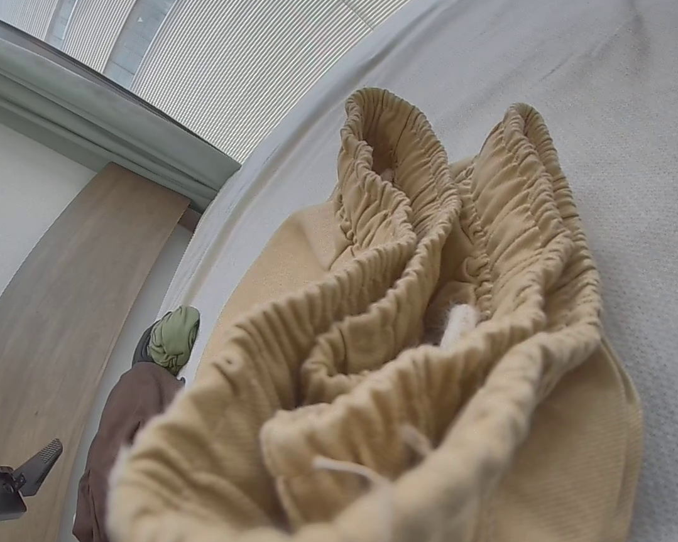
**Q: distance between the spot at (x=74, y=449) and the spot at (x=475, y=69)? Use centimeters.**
about 106.3 centimeters

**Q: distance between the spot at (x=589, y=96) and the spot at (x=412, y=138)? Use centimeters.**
about 8.5 centimeters

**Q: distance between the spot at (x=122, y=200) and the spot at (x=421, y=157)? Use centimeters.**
about 138.1 centimeters

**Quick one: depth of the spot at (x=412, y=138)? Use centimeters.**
about 14.1 centimeters

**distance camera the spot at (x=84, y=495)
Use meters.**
about 0.342 meters

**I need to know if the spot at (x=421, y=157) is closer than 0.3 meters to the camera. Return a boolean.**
true

